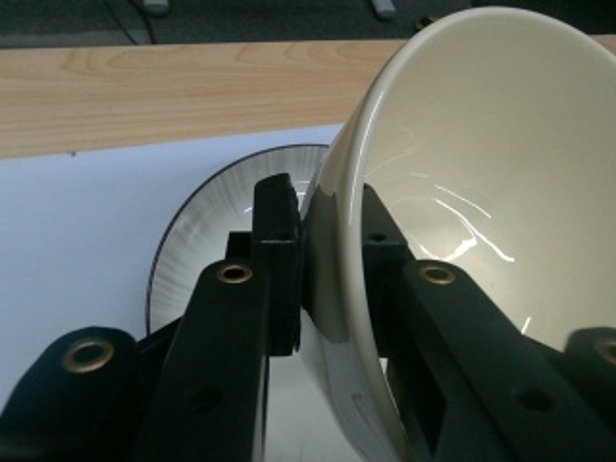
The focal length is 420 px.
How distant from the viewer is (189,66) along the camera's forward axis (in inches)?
11.94

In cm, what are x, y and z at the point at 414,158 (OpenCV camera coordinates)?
(3.9, -2.7, 15.8)

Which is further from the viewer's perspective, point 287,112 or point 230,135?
point 287,112

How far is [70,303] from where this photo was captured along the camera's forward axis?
195 millimetres

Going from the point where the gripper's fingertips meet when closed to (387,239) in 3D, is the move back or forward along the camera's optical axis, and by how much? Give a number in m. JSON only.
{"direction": "back", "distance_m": 0.024}

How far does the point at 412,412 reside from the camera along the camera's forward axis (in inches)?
2.74

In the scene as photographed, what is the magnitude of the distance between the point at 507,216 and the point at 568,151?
3.1 cm

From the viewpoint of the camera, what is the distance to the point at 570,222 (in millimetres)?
165

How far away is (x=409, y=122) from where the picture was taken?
144 millimetres

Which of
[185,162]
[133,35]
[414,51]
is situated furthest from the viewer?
[133,35]

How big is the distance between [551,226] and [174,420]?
0.17m

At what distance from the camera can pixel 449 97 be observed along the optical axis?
0.14m

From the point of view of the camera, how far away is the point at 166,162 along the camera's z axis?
0.792 feet

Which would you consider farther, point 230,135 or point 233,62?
point 233,62

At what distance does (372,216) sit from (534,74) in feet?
0.29

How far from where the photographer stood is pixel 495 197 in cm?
16.9

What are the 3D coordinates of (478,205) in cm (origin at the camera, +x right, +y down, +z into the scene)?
(6.7, -1.0, 17.0)

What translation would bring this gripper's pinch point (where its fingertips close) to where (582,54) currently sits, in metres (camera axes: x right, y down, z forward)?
(0.084, -0.048, 0.022)

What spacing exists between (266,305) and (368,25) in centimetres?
152.7

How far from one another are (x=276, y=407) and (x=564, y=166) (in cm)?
15.8

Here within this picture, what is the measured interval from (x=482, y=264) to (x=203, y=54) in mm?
251

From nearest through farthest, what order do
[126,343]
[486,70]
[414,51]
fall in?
[126,343]
[414,51]
[486,70]

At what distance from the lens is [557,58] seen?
0.13 metres

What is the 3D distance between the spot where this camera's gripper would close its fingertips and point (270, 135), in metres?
0.18

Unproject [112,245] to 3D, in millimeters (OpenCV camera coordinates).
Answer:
(-103, 8, 212)

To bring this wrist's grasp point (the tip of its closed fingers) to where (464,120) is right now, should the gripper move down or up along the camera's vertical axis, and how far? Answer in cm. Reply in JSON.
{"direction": "up", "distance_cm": 3.5}

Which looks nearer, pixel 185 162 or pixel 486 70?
pixel 486 70
